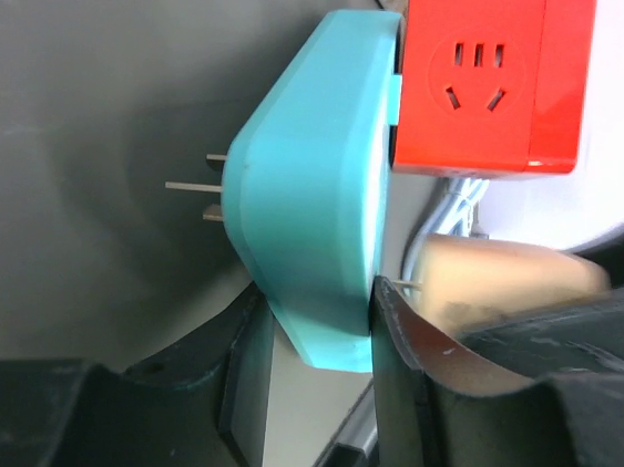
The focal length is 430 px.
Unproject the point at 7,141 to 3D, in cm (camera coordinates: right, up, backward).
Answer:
(-6.3, 1.9, -8.9)

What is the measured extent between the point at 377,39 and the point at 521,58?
0.150 ft

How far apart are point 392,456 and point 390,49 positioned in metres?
0.12

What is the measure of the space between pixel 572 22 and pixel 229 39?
106 mm

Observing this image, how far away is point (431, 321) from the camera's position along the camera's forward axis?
0.14 m

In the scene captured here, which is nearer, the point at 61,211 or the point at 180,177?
the point at 61,211

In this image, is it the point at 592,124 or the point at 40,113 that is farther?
the point at 592,124

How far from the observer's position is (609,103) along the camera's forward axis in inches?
17.70

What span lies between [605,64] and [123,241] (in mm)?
512

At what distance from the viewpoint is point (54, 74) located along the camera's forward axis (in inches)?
3.75

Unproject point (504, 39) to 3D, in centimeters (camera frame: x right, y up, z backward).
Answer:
(6.0, 6.1, -13.3)

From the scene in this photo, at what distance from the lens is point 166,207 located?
0.13m

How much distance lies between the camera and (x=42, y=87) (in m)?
0.09

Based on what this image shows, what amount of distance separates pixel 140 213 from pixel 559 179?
0.52 meters

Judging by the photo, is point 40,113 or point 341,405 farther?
point 341,405

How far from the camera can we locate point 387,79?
0.420 ft

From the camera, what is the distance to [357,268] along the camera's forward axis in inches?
4.30

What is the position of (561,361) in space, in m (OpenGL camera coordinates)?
(0.076, -0.039, -0.130)

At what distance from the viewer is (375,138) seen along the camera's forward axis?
0.10 metres

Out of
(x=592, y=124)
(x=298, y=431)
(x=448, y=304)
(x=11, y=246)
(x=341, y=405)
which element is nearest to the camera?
(x=11, y=246)

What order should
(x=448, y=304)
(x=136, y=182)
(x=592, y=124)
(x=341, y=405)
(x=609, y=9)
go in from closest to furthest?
(x=136, y=182), (x=448, y=304), (x=341, y=405), (x=609, y=9), (x=592, y=124)

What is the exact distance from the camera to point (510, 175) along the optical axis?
145 mm

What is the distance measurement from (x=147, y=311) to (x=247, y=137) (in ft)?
0.20
